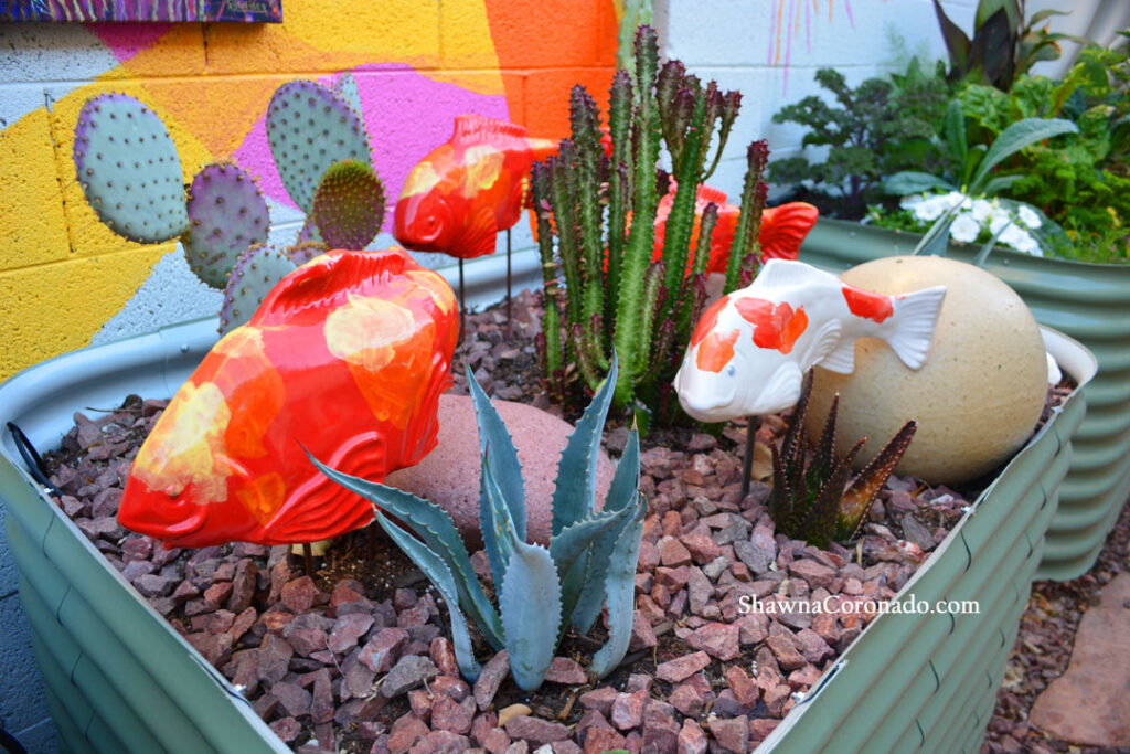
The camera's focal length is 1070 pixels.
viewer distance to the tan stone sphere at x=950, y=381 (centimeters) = 113.1
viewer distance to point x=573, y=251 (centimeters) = 122.6
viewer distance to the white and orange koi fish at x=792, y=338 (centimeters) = 105.3
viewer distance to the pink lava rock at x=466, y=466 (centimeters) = 105.7
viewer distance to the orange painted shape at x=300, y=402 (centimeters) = 85.7
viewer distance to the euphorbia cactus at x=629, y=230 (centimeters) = 124.2
